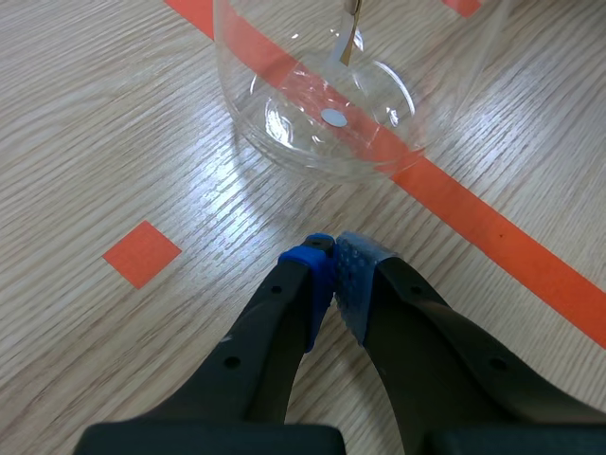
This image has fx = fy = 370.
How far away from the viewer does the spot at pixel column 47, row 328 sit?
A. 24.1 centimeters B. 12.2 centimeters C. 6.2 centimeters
B
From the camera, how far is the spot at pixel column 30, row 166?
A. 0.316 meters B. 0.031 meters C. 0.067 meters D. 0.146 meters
D
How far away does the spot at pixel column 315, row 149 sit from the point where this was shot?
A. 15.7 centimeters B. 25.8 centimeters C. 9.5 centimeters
A
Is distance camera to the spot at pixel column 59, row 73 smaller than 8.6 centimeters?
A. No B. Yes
A
